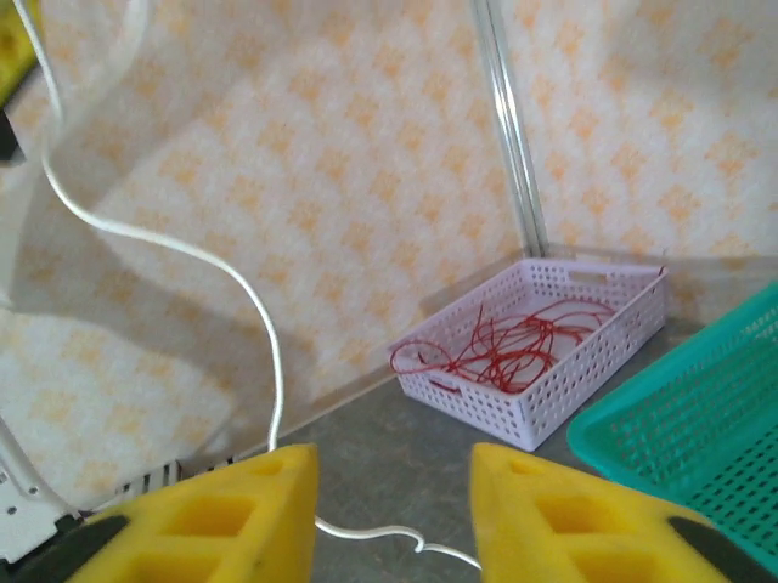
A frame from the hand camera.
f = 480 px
The distance from the fingertips to the teal basket located at (685, 434) is forty-four centimetres.
The approach-axis offset between the TCP and the white basket located at (523, 419) is thirty-two centimetres.
